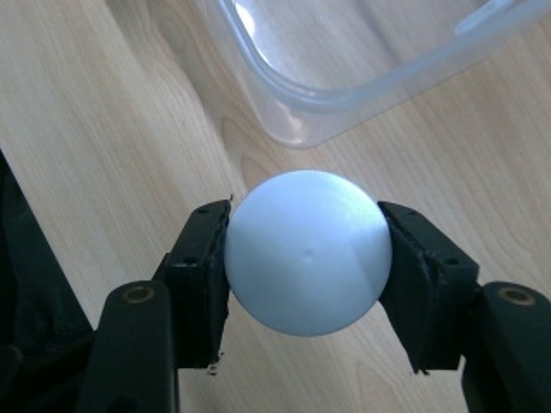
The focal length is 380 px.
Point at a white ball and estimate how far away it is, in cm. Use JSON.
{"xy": [309, 241], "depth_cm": 8.5}
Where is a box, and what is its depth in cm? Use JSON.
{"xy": [329, 59], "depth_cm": 24.8}
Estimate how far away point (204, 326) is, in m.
0.074
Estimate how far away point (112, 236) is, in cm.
23.5
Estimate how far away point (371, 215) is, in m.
0.087
